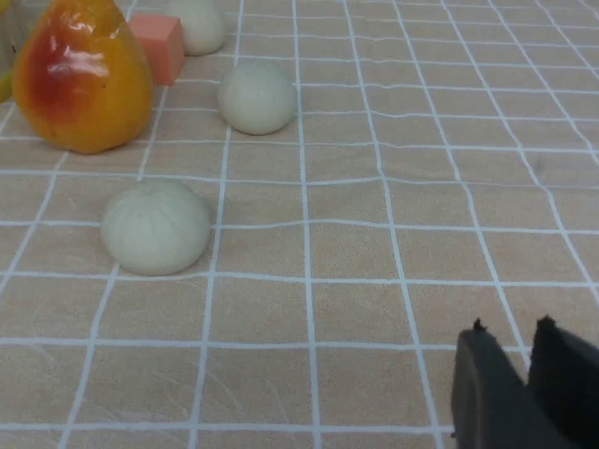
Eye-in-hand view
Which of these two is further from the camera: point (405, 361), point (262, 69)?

point (262, 69)

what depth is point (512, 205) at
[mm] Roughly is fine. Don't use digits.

three hundred forty-six millimetres

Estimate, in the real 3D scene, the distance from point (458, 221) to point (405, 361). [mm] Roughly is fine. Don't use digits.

one hundred seven millimetres

